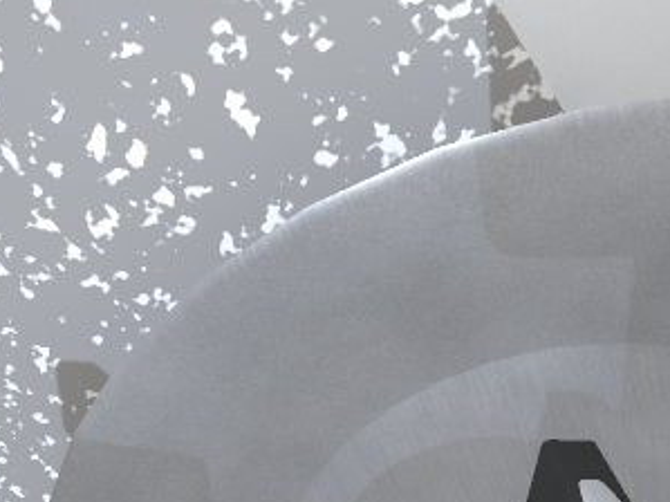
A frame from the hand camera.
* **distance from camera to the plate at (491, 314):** 12.9 cm
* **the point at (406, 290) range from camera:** 12.0 cm
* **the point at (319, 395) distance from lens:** 13.6 cm
